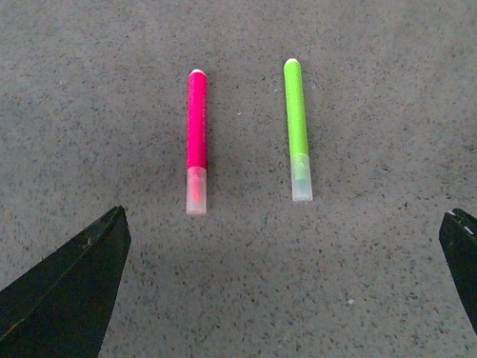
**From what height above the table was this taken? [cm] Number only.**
28.7

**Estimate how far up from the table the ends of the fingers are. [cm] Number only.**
18.8

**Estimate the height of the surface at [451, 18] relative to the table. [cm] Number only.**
0.0

